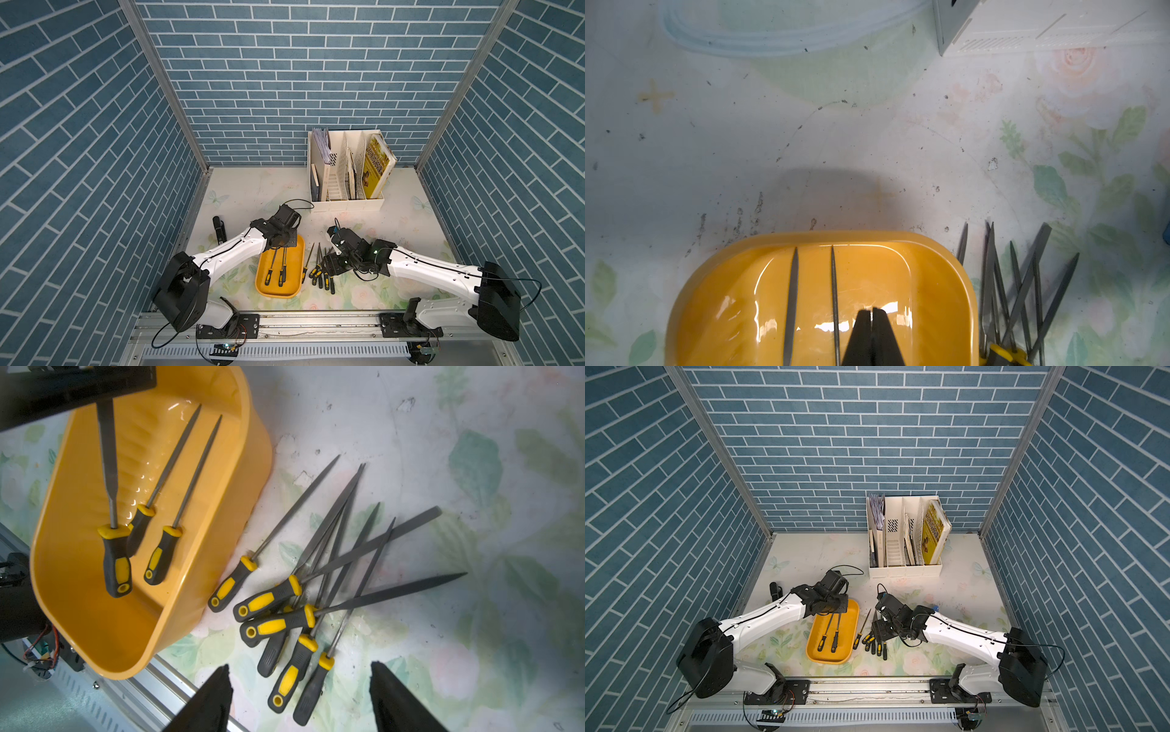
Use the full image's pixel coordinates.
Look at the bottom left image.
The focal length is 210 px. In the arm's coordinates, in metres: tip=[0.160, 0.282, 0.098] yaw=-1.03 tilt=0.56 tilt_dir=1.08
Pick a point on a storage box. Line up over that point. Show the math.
Storage box: pixel (221, 508)
Going straight down, the gripper lands at: (323, 620)
Gap right in the image ~ -0.059 m
Gap up in the image ~ 0.079 m
Image right, in the arm's axes = (cos(yaw), sin(yaw)) = (cos(-1.03), sin(-1.03)) = (0.515, -0.857)
Image up, in the arm's axes = (-sin(yaw), cos(yaw)) = (0.857, 0.515)
Move = gap right * image right + gap up * image up = -0.059 * (0.515, -0.857) + 0.079 * (0.857, 0.515) = (0.037, 0.091) m
New position = tip + move = (0.160, 0.282) + (0.037, 0.091) = (0.197, 0.373) m
Distance to move = sqrt(0.037**2 + 0.091**2) = 0.098 m
Lined up already (within 0.02 m)? 0.098 >= 0.02, so no
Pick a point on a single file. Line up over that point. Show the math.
Single file: pixel (296, 507)
Going straight down, the gripper lands at: (323, 620)
Gap right in the image ~ -0.024 m
Gap up in the image ~ 0.090 m
Image right, in the arm's axes = (cos(yaw), sin(yaw)) = (cos(-1.03), sin(-1.03)) = (0.515, -0.857)
Image up, in the arm's axes = (-sin(yaw), cos(yaw)) = (0.857, 0.515)
Move = gap right * image right + gap up * image up = -0.024 * (0.515, -0.857) + 0.090 * (0.857, 0.515) = (0.065, 0.067) m
New position = tip + move = (0.160, 0.282) + (0.065, 0.067) = (0.225, 0.349) m
Distance to move = sqrt(0.065**2 + 0.067**2) = 0.093 m
Lined up already (within 0.02 m)? 0.093 >= 0.02, so no
